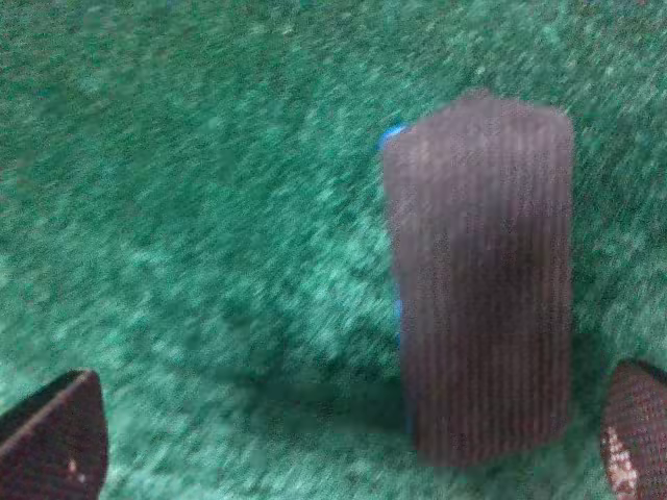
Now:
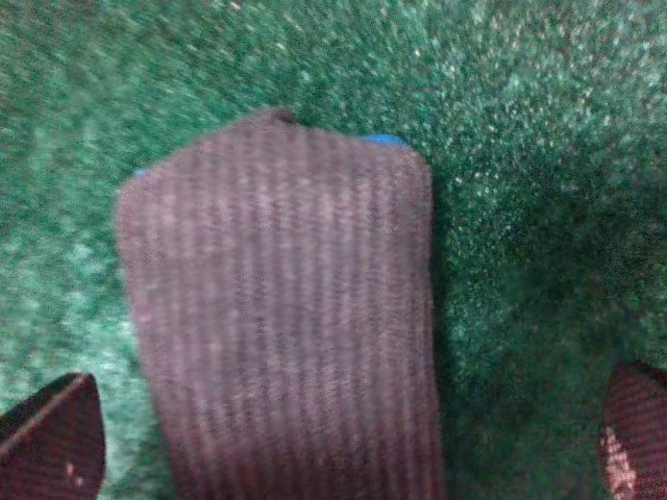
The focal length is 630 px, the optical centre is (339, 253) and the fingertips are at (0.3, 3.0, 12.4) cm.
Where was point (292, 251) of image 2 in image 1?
[498, 175]
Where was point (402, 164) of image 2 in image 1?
[559, 119]
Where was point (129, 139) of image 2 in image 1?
[367, 115]
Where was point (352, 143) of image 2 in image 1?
[530, 107]
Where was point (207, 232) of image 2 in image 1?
[448, 164]
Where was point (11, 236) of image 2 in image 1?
[284, 184]
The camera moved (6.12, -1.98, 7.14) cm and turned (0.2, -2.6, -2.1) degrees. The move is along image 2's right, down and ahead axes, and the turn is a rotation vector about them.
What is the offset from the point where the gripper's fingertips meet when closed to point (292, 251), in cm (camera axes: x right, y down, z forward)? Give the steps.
Same point in image 1: (498, 175)
Lens distortion: small
Corrected for the turn = (498, 175) rotated by (-0.2, 2.6, 2.1) degrees = (531, 183)
Parallax in x = 531 − 292 = 239 px
Pixels from centre = 531 − 339 = 192 px
Depth = (focal length × move right − pixels from centre × move ahead) ÷ parallax = (630 × 6.12 − 192 × 7.14) ÷ 239 = (3855.6 − 1370.88) ÷ 239 = 2484.72 ÷ 239 = 10.4 cm
Right of the camera = (x − centre x) × depth ÷ focal length = (292 − 339) × 10.4 ÷ 630 = -0.8 cm
Down from the camera = (y − centre y) × depth ÷ focal length = (251 − 253) × 10.4 ÷ 630 = 0.0 cm
From the fingertips = (right, down, depth) − fingertips = (-0.8, 0.0, 10.4) − (0.3, 3.0, 12.4) = (-1.1, -3.0, -2.0) cm
If I closed now, would that point be between the fingertips? no
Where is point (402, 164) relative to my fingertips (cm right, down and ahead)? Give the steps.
Same point in image 1: (559, 119)
Lens distortion: small
Corrected for the turn = (559, 119) rotated by (-0.2, 2.6, 2.1) degrees = (596, 128)
Parallax in x = 596 − 402 = 194 px
Pixels from centre = 596 − 339 = 257 px
Depth = (focal length × move right − pixels from centre × move ahead) ÷ parallax = (630 × 6.12 − 257 × 7.14) ÷ 194 = (3855.6 − 1834.98) ÷ 194 = 2020.62 ÷ 194 = 10.4 cm
Right of the camera = (x − centre x) × depth ÷ focal length = (402 − 339) × 10.4 ÷ 630 = 1.0 cm
Down from the camera = (y − centre y) × depth ÷ focal length = (164 − 253) × 10.4 ÷ 630 = -1.5 cm
From the fingertips = (right, down, depth) − fingertips = (1.0, -1.5, 10.4) − (0.3, 3.0, 12.4) = (0.7, -4.5, -2.0) cm
If I closed now, would that point be between the fingertips? no
